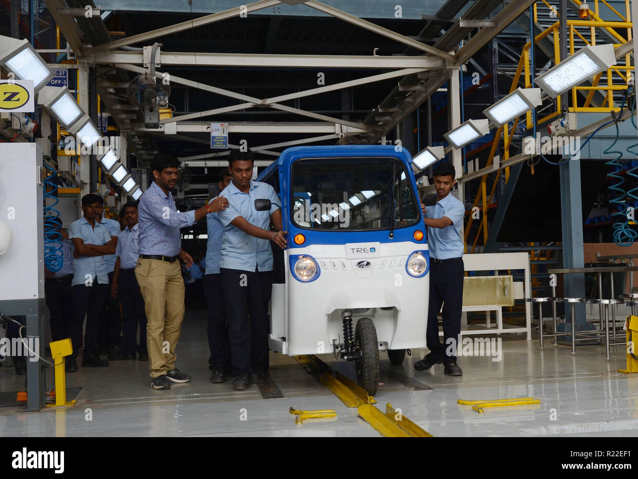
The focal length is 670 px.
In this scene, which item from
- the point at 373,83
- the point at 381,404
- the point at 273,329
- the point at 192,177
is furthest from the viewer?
the point at 192,177

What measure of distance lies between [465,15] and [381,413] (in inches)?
219

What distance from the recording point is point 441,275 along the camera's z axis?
6.26 m

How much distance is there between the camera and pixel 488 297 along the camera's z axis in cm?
874

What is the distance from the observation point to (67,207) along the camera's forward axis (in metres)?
8.47

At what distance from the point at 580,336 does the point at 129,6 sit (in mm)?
8133

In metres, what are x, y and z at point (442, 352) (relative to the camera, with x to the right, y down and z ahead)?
(1.15, 1.06, 6.26)

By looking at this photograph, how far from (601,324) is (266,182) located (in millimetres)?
4588

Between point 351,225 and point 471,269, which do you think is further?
point 471,269

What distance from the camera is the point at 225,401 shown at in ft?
16.9

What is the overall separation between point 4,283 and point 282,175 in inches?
89.9

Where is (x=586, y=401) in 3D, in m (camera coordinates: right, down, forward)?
(1.87, 1.14, 4.68)

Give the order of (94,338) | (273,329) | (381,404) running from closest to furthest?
(381,404) → (273,329) → (94,338)

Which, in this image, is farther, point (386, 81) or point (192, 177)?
point (192, 177)

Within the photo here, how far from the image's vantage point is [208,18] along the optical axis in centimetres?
834

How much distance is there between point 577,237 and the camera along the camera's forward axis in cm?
905

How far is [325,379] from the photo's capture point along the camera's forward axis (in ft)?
19.4

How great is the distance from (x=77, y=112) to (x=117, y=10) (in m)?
3.78

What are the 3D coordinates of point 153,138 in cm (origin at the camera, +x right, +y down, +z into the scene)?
(-350, -214, 1411)

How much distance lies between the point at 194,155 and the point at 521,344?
1175 centimetres

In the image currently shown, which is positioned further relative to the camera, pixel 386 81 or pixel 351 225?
pixel 386 81

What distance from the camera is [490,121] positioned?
30.0ft

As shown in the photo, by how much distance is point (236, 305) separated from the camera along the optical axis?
18.6 ft
